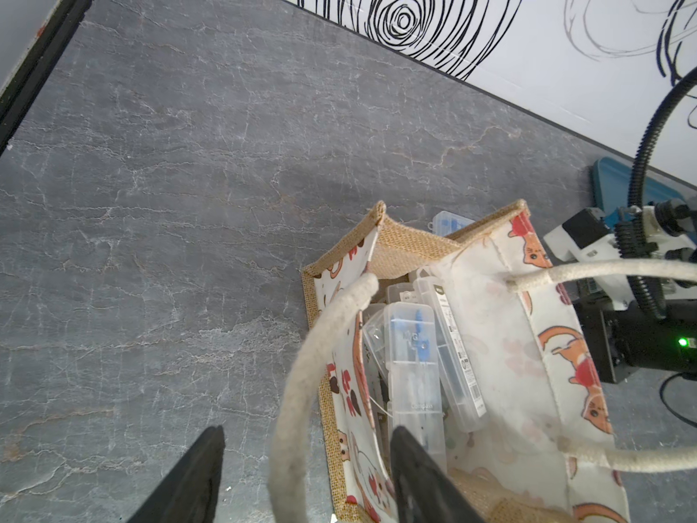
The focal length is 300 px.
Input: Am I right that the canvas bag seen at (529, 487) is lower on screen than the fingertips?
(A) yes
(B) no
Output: (A) yes
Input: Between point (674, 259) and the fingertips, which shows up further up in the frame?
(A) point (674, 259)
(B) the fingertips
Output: (A) point (674, 259)
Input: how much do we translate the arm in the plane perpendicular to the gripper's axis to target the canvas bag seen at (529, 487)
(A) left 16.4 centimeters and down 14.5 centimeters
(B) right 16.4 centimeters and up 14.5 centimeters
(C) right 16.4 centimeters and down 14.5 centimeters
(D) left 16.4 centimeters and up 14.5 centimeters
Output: (C) right 16.4 centimeters and down 14.5 centimeters
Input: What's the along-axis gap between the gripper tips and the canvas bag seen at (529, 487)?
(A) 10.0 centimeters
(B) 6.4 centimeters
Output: (B) 6.4 centimeters
